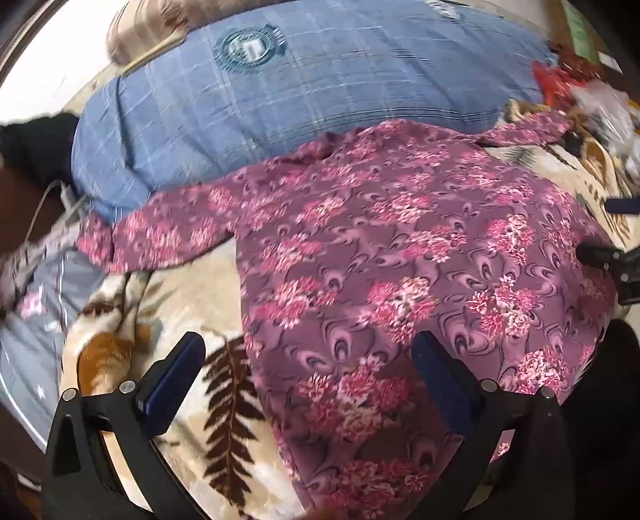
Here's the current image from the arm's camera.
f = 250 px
- Compute the depth of pixel (477, 357) in camera coordinates.
- 108 millimeters
- Compute the depth of pixel (134, 173) in camera coordinates.
- 386 millimeters
- Compute the depth of pixel (487, 347) in camera coordinates.
- 108 millimeters
- Compute the depth of pixel (233, 103) in camera coordinates.
- 379 millimeters
